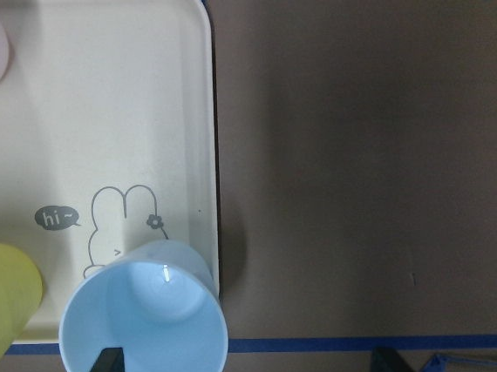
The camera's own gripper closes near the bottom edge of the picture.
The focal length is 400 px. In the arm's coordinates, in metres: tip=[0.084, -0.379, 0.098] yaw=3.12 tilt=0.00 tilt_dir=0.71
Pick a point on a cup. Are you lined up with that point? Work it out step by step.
Cup: pixel (151, 304)
Spot straight below the gripper: (240, 278)
Error right in the image ≈ -0.059 m
Error up in the image ≈ -0.015 m
Image right, in the arm's axes = (cos(yaw), sin(yaw)) = (cos(3.12), sin(3.12)) = (-1.000, 0.022)
Image up, in the arm's axes = (-sin(yaw), cos(yaw)) = (-0.022, -1.000)
Move = error right × image right + error up × image up = -0.059 × (-1.000, 0.022) + (-0.015) × (-0.022, -1.000) = (0.059, 0.014) m
Goal = tip + move = (0.084, -0.379) + (0.059, 0.014) = (0.143, -0.365) m
Distance to move = √(0.059² + 0.014²) = 0.061 m
Lined up (within 0.02 m)? 0.061 ≥ 0.02, so no
